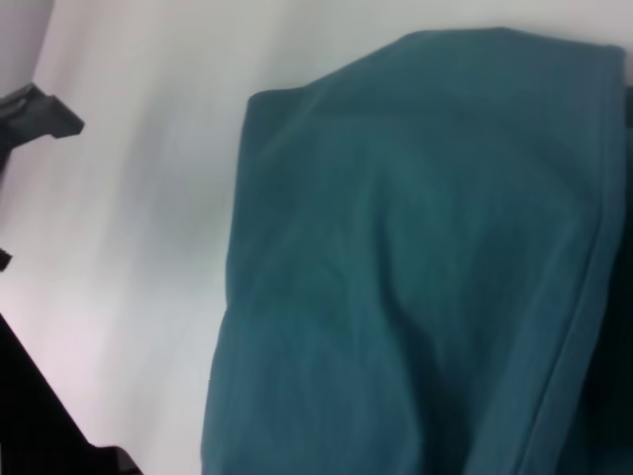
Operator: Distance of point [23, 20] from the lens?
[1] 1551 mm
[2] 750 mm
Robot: 2
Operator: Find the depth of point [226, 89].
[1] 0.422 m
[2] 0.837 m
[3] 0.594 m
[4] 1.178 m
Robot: 1
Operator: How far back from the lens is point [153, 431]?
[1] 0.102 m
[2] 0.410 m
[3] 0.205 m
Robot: 2
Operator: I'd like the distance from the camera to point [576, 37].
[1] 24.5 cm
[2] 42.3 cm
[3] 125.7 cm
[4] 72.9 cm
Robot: 1
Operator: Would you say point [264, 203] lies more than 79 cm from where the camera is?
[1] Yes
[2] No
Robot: 2
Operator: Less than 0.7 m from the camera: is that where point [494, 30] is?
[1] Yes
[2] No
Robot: 1
